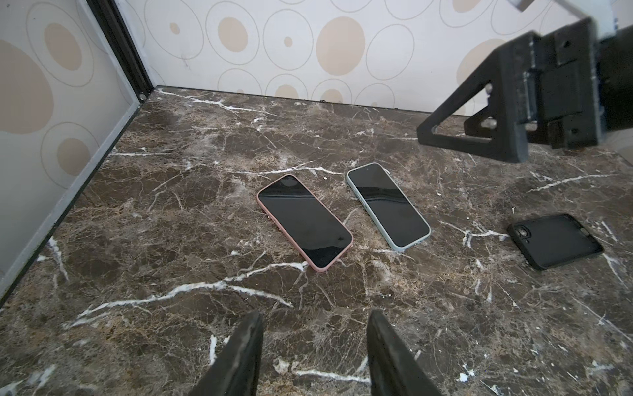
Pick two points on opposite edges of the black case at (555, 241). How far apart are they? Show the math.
Physical span ≈ 8.8 cm
Edge pixels: (549, 215), (561, 265)
Span in the image = sqrt((561 - 549)^2 + (265 - 215)^2) = 51 px
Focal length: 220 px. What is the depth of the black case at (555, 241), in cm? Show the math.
Distance from the camera = focal length * physical span / span in the image = 220 * 8.8 / 51 = 38.0 cm
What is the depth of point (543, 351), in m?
0.270
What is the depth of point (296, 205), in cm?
33.7
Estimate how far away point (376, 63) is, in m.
0.503
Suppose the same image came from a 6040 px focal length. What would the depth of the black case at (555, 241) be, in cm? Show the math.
Distance from the camera = focal length * physical span / span in the image = 6040 * 8.8 / 51 = 1042.2 cm
